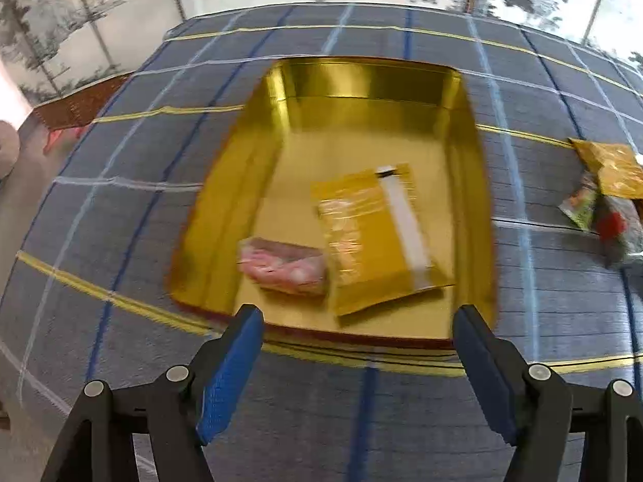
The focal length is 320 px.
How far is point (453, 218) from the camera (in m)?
0.23
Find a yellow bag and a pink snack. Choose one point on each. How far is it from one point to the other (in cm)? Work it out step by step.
Yellow bag: at (378, 249), depth ≈ 18.7 cm
Pink snack: at (286, 267), depth ≈ 16.9 cm
Offset in the image plane ≈ 5.2 cm
Depth offset = 18.7 - 16.9 = 1.8 cm
Straight-line distance = sqrt(offset in the image plane^2 + depth offset^2) = sqrt(5.2^2 + 1.8^2) = 5.5 cm
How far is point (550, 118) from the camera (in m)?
0.29
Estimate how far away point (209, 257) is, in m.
0.19
